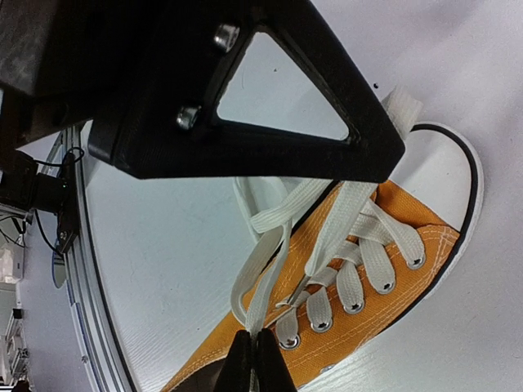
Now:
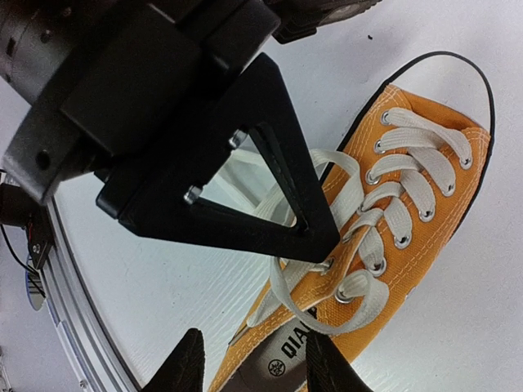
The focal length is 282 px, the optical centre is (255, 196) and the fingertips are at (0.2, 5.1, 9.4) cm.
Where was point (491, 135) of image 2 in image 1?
[461, 234]
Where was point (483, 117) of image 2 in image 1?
[455, 214]
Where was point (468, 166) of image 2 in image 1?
[417, 266]
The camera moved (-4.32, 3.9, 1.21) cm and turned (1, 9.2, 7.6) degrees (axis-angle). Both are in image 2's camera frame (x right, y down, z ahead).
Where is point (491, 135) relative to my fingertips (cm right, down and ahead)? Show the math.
Match in image 1: (461, 234)
Lens distortion: too large to triangulate
Estimated depth: about 10.8 cm
Right of the camera: about 12.2 cm
Down from the camera: about -3.1 cm
From the fingertips = (right, down, depth) - fingertips = (12.2, -3.1, 10.8) - (0.2, 5.1, 9.4) = (12.0, -8.2, 1.4) cm
Between the fingers? no
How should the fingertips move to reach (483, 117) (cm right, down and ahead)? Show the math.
Match in image 1: (455, 214)
Lens distortion: too large to triangulate
Estimated depth: about 10.7 cm
Right of the camera: about 11.6 cm
Down from the camera: about -4.0 cm
From the fingertips = (right, down, depth) - fingertips = (11.6, -4.0, 10.7) - (0.2, 5.1, 9.4) = (11.4, -9.1, 1.3) cm
Between the fingers? no
